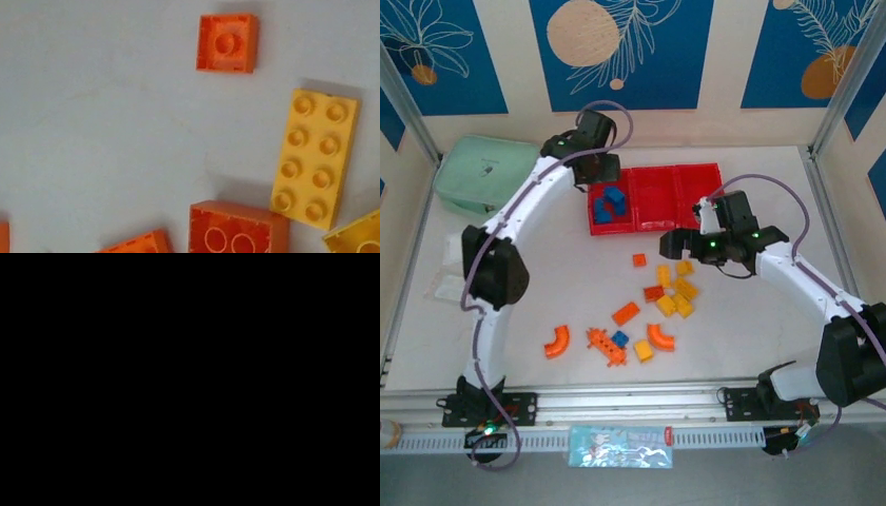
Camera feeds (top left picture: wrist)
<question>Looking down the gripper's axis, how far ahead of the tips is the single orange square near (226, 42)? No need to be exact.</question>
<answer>16 cm ahead.</answer>
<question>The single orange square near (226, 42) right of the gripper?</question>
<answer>Yes.</answer>
